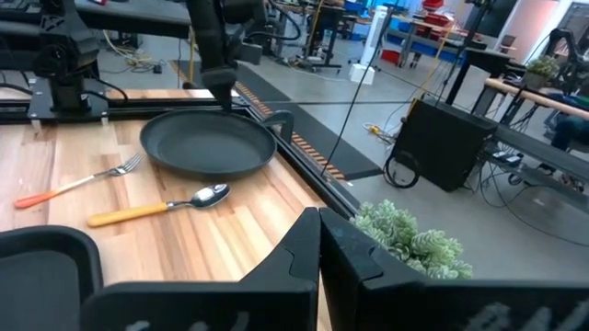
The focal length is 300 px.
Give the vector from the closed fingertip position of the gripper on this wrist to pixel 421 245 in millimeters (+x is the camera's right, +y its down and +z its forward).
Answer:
(109, 53, 165)

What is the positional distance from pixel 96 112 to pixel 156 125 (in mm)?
125

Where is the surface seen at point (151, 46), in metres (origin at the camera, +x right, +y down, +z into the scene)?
(-1.916, -1.658, 4.024)

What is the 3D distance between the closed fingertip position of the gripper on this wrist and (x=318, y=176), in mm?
452

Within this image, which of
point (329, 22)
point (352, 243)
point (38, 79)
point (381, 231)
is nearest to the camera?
point (352, 243)

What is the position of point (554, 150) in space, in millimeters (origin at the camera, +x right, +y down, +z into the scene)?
(1882, -126, 2107)

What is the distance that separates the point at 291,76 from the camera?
423.3cm

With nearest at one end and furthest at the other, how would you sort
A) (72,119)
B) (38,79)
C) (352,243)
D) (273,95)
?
(352,243)
(72,119)
(38,79)
(273,95)

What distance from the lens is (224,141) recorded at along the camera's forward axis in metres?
0.631

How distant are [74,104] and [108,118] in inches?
2.38

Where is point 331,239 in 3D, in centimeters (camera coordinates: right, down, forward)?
(1.1, 2.0, 8.3)

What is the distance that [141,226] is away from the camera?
0.396 meters

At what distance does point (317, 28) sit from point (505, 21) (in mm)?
2616

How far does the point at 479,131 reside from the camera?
2.107m

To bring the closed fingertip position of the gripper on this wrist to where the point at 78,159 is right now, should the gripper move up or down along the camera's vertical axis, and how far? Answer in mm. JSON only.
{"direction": "up", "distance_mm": 32}

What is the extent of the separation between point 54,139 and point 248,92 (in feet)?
9.593

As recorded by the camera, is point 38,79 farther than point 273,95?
No

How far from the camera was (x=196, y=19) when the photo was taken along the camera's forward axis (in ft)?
1.595

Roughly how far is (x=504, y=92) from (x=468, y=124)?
0.429m

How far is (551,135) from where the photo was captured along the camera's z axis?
277.0 cm

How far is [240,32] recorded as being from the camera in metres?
0.510

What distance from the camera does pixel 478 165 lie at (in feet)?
8.273

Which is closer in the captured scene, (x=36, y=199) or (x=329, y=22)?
(x=36, y=199)

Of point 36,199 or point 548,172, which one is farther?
point 548,172

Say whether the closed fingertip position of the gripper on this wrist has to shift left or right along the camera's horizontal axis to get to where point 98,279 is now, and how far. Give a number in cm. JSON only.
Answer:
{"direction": "left", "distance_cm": 20.7}

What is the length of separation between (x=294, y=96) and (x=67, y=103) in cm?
310.1

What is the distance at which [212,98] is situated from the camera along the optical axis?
30.82 inches
